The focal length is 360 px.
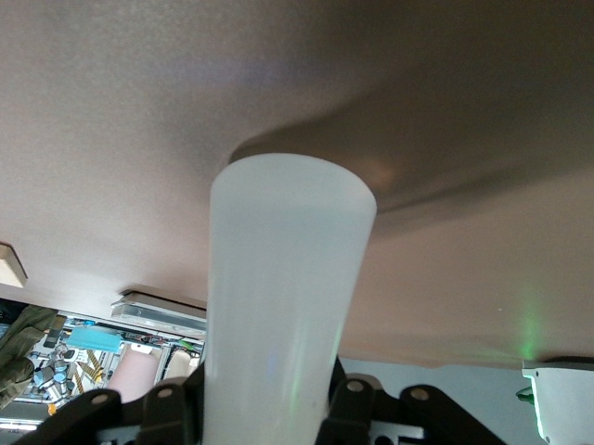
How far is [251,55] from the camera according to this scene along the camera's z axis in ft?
0.306

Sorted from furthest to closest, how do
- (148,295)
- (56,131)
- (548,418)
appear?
(148,295), (548,418), (56,131)

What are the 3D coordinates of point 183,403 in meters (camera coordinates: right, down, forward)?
(-0.035, 0.055, 0.109)

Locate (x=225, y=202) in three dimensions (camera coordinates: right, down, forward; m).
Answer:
(-0.024, -0.007, 0.118)

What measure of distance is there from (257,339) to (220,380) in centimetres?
2.1

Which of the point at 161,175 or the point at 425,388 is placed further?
the point at 161,175

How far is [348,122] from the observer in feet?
0.364

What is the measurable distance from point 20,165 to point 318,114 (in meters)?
0.171

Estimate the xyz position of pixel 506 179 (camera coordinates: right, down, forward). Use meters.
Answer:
(0.072, -0.016, 0.124)

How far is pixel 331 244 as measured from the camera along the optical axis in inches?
4.59

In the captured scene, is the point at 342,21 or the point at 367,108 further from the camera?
the point at 367,108

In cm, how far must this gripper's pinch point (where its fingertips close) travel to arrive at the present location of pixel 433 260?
10.7

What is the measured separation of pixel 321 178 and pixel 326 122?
0.058 ft

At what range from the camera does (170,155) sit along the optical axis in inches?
5.87

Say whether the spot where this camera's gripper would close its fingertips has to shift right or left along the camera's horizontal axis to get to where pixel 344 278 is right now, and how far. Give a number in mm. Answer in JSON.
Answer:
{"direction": "right", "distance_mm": 26}

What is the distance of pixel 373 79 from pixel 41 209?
26.0 centimetres

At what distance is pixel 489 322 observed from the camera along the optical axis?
0.328m

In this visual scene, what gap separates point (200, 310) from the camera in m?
0.592

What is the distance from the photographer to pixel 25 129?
151 millimetres

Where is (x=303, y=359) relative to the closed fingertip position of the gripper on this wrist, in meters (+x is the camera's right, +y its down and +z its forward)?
(0.012, -0.017, -0.051)

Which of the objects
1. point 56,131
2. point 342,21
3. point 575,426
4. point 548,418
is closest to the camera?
point 342,21

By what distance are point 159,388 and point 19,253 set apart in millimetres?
433

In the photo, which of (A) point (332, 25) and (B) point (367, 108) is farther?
(B) point (367, 108)

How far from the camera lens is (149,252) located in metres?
0.312

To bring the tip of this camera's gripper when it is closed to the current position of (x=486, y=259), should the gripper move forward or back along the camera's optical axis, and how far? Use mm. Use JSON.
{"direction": "forward", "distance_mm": 28}

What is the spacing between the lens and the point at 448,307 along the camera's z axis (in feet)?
0.994

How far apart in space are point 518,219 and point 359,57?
10.4 cm
